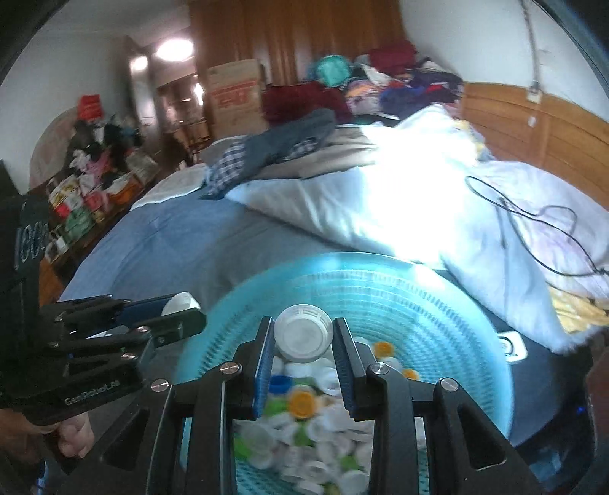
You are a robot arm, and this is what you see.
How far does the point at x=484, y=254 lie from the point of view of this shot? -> 0.333 meters
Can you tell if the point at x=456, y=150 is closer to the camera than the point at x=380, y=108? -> yes
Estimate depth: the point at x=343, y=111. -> 1.414 meters
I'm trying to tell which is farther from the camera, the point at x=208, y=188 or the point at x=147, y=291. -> the point at x=208, y=188
